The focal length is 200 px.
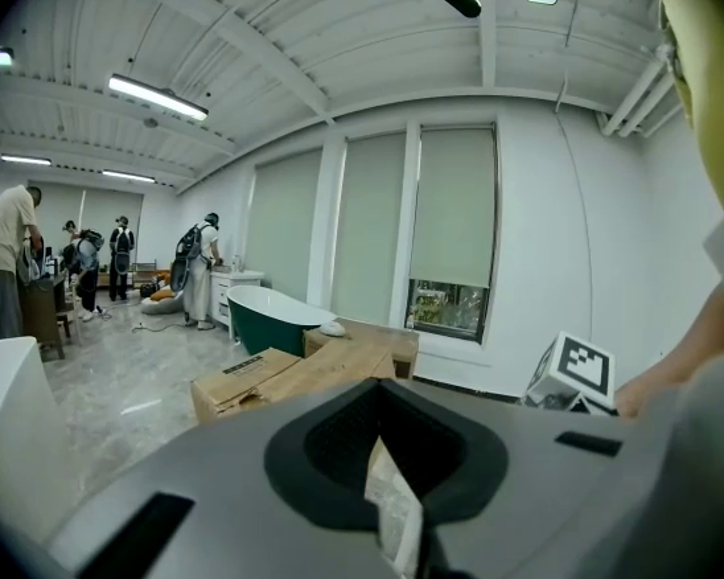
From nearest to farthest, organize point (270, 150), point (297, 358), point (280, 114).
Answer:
point (297, 358), point (280, 114), point (270, 150)

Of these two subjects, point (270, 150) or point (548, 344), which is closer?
point (548, 344)

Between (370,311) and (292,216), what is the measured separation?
159.5cm

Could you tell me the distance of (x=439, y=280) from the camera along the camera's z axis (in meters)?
1.761

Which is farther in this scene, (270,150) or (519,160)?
(270,150)

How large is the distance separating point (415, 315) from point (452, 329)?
394mm

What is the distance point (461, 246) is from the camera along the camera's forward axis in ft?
5.391

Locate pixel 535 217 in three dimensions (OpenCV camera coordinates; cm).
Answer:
(139.1, -57.4, 122.3)

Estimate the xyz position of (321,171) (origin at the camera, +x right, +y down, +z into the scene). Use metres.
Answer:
(-0.483, -1.381, 2.106)

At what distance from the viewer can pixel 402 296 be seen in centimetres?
183.0

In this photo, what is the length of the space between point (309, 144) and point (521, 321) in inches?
120.22

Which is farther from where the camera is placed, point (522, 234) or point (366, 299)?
point (366, 299)

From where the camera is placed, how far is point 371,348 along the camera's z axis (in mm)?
868

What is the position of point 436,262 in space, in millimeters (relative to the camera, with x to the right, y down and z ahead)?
(689, -250, 1757)

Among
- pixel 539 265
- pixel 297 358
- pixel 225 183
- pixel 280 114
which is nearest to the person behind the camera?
pixel 297 358

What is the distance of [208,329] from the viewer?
7.735 feet

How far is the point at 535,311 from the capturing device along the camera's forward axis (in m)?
1.285

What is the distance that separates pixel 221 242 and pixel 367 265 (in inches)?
109.27

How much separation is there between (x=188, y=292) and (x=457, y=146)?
3.605 meters

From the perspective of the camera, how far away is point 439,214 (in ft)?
5.608

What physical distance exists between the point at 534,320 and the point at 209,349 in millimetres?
3163

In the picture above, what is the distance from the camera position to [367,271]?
205.0 cm

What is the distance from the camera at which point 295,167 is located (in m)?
2.417
